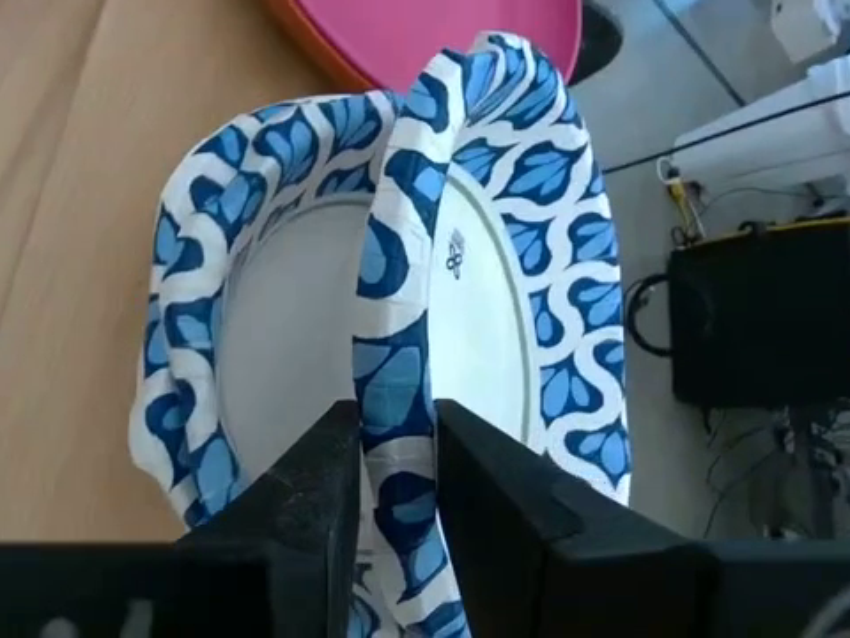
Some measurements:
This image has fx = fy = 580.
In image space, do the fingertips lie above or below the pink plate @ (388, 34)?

below

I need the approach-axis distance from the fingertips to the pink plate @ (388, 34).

7.2 in

